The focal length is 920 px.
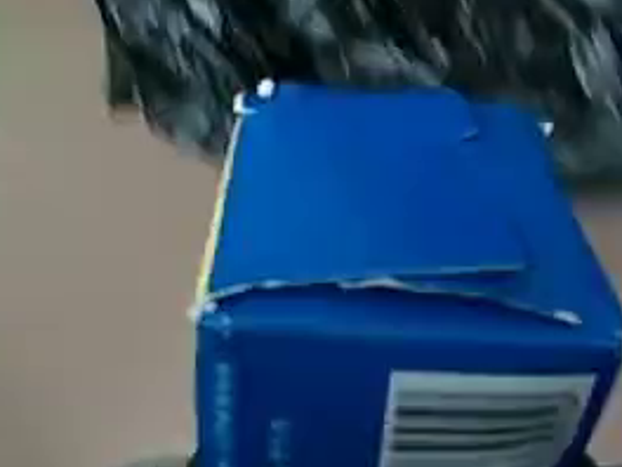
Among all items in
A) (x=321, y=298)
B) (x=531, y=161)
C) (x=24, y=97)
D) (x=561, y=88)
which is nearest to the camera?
(x=321, y=298)

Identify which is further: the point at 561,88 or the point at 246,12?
the point at 246,12

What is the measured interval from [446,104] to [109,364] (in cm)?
46.3

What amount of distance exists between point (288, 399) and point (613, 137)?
0.263 m

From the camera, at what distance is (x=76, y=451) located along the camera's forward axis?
613mm

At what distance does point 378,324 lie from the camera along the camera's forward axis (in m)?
0.092

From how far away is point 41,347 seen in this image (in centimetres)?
59.4

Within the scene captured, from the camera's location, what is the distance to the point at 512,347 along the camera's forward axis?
9.2cm

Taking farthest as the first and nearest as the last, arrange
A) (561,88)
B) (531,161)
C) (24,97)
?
(24,97), (561,88), (531,161)

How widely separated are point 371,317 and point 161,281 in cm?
44.1

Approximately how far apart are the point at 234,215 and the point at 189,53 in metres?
0.282

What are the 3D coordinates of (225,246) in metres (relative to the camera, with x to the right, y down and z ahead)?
(-0.009, 0.001, 0.103)

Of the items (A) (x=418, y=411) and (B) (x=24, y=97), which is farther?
(B) (x=24, y=97)

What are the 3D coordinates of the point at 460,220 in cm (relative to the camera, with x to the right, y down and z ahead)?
(1.8, -0.2, 10.8)

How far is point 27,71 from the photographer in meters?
0.515

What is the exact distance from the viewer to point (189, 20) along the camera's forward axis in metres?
0.383

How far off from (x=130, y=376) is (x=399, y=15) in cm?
28.8

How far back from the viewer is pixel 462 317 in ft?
0.305

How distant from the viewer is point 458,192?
0.114 m

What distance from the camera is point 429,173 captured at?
4.65 inches

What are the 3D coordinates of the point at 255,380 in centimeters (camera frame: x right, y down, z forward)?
(-0.5, 1.5, 9.7)

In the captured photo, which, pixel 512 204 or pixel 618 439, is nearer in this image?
pixel 512 204

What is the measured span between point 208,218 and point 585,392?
1.328ft
